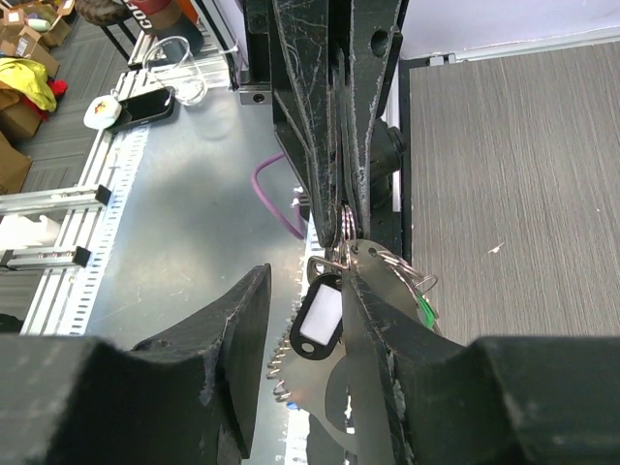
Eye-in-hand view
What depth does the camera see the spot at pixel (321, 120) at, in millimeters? Looks like 148 millimeters.
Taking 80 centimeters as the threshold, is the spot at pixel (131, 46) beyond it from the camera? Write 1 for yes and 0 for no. 1
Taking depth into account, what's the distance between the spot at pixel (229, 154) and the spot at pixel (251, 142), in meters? Somewhere around 0.042 meters.
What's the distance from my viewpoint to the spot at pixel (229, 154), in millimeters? Roughly 636 millimeters from the viewpoint.
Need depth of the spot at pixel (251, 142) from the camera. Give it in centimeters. Close to 63.4 centimeters.
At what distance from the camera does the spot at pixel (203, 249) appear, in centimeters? Its depth is about 56.7 centimeters.
